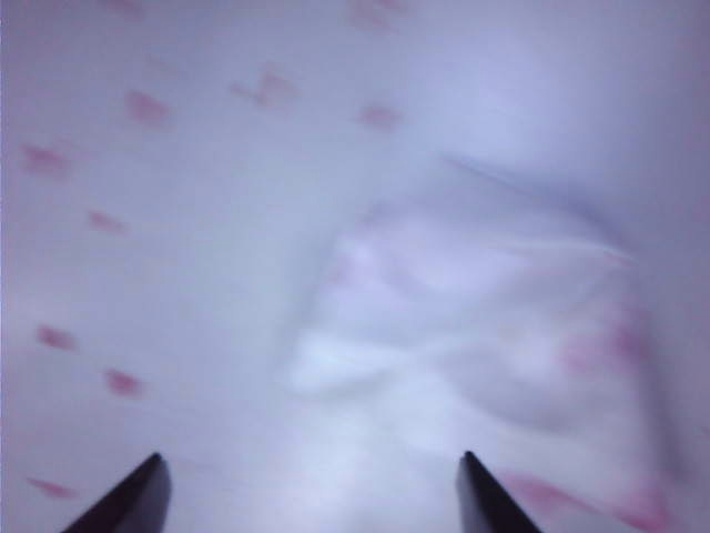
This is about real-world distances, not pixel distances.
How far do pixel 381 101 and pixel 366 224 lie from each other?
0.140 ft

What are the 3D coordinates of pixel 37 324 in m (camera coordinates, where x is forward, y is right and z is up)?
(0.244, -0.156, -0.029)

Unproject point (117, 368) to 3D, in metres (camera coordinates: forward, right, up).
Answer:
(0.227, -0.109, -0.046)

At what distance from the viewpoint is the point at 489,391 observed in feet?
0.523

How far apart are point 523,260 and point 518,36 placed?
2.75 inches

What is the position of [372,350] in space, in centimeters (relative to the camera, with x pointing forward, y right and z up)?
(18.2, 0.4, -3.1)

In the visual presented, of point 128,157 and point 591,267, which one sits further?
point 128,157

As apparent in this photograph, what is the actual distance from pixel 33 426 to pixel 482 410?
22.1 cm

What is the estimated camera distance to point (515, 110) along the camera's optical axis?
6.29 inches

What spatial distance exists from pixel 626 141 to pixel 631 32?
31 millimetres

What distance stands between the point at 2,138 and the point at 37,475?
168 millimetres

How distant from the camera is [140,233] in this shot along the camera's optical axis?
0.713 feet

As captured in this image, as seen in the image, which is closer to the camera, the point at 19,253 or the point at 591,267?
the point at 591,267

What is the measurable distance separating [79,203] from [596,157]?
0.700 ft

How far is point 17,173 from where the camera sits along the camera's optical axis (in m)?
0.245

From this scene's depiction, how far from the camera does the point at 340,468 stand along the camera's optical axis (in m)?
0.190

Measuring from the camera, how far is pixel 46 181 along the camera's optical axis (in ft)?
0.781

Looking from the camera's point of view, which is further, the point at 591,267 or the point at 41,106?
the point at 41,106

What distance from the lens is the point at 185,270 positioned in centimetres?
21.0

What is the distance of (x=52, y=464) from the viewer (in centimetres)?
24.6

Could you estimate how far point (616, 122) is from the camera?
150 millimetres
